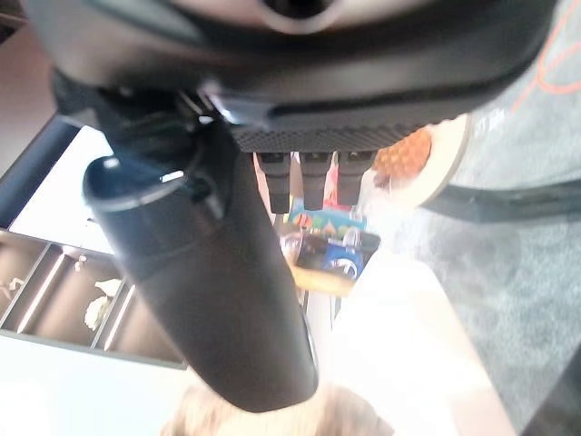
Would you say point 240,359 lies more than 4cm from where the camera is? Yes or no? yes
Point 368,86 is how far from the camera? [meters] 0.047m from the camera.
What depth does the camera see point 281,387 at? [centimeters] About 8.8cm.
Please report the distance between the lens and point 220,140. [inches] About 2.2in.
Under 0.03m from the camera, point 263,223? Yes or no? no
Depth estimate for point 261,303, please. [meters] 0.070m from the camera.
